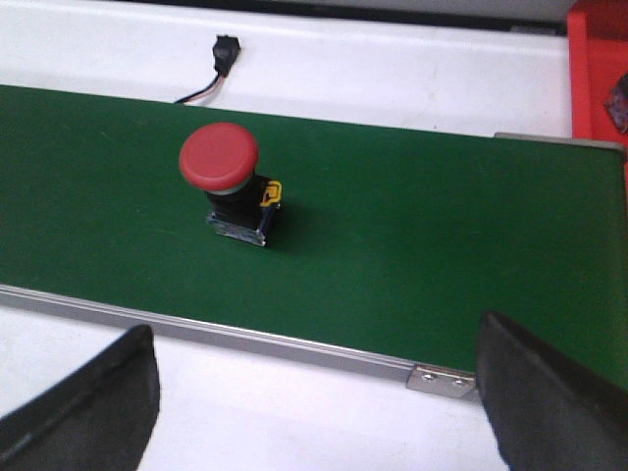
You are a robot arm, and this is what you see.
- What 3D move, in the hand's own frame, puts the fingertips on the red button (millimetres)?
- left: 45 mm / up: 24 mm / forward: 115 mm
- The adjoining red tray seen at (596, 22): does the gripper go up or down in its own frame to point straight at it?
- up
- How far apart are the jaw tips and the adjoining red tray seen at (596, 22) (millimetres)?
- approximately 421 mm
